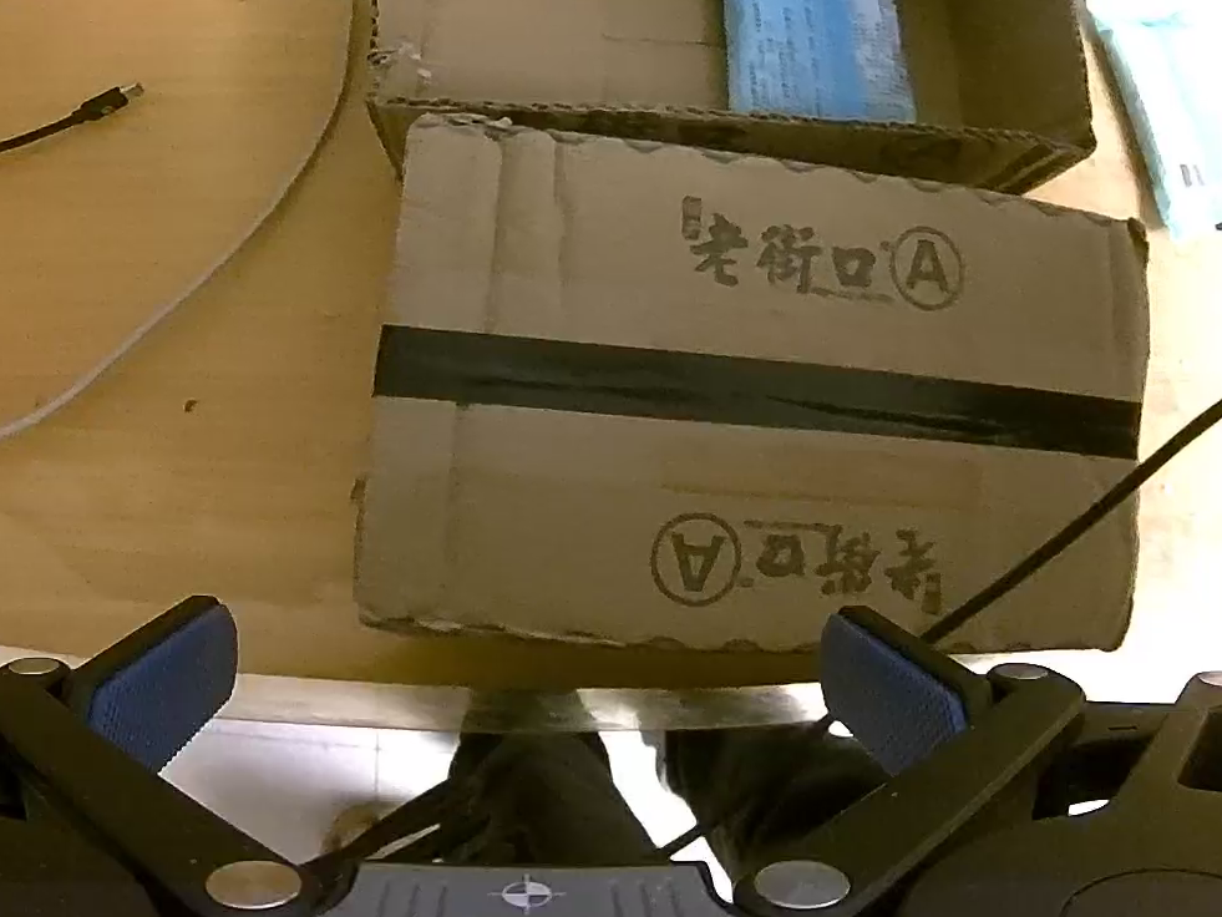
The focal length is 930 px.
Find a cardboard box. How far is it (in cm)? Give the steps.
Pixel: (688, 396)
Edges: (724, 647), (788, 164)
Span in the image = sqrt((788 - 724)^2 + (647 - 164)^2) = 487 px
Actual span ≈ 12.7 cm
Depth = focal length * actual span / span in the image = 930 * 12.7 / 487 = 24.3 cm
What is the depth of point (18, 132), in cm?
31.7
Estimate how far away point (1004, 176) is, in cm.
27.1
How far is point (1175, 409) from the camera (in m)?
0.322
